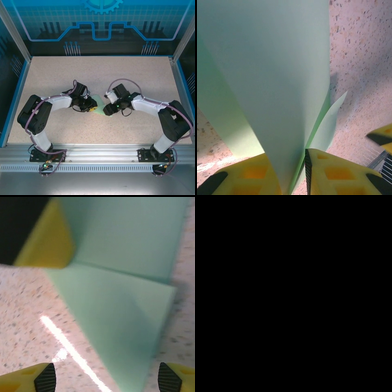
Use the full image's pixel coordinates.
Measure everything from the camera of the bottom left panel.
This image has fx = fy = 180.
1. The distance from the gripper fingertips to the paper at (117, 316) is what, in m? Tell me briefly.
The straight-line distance between the gripper tips and the paper at (117, 316) is 0.055 m.
